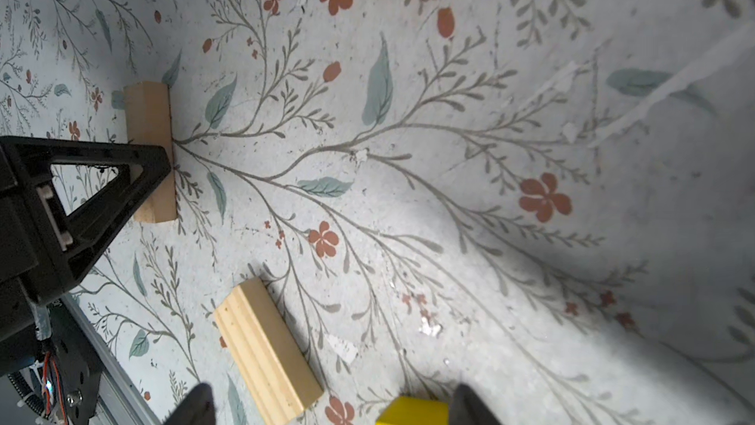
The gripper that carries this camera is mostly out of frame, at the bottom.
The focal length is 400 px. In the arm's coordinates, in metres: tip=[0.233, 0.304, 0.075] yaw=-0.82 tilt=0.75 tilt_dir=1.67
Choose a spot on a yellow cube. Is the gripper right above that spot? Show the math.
Yellow cube: at (414, 420)
Where the gripper would land: (435, 316)
Error right in the picture ≈ -0.003 m
Error up in the picture ≈ -0.031 m
Picture right, in the arm's axes = (cos(yaw), sin(yaw)) = (cos(-0.82), sin(-0.82)) = (0.682, -0.731)
Picture up, in the arm's axes = (-sin(yaw), cos(yaw)) = (0.731, 0.682)
Move = error right * picture right + error up * picture up = -0.003 * (0.682, -0.731) + (-0.031) * (0.731, 0.682) = (-0.025, -0.019) m
New position = tip + move = (0.233, 0.304) + (-0.025, -0.019) = (0.208, 0.285) m
Distance to move = sqrt((-0.025)^2 + (-0.019)^2) = 0.031 m
Lined up (within 0.02 m)? 0.031 >= 0.02, so no
